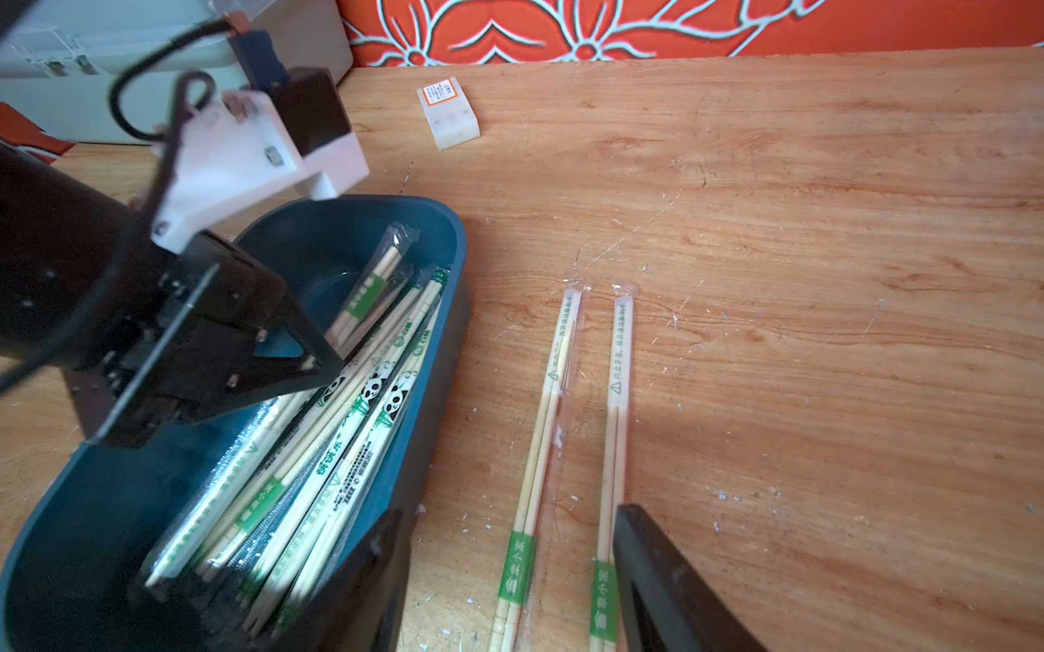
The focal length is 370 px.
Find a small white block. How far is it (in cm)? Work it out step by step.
Location: (443, 102)
Opposite edges: (427, 121), (470, 105)
Span in pixels = √((470 - 427)² + (121 - 105)²) = 46 px
True span ≈ 4.8 cm
Depth = focal length × true span / span in pixels = 370 × 4.8 / 46 = 38.6 cm
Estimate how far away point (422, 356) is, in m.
0.241
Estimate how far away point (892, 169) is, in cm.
28.5
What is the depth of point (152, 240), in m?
0.137
